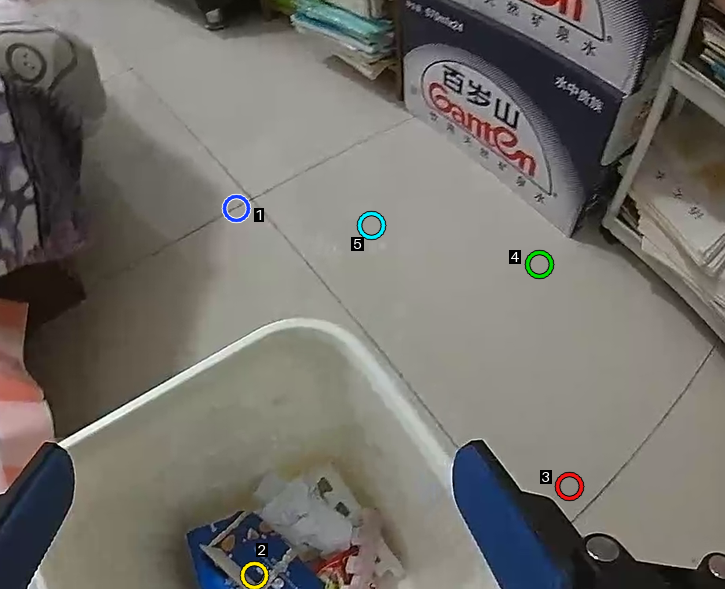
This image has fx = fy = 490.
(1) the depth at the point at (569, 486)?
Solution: 47.7 cm
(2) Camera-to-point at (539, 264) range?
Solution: 63.2 cm
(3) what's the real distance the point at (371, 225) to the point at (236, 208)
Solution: 20.1 cm
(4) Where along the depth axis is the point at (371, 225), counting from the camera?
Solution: 66.9 cm
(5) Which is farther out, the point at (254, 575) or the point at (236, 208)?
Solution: The point at (236, 208)
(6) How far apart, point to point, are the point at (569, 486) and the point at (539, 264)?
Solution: 29.1 cm
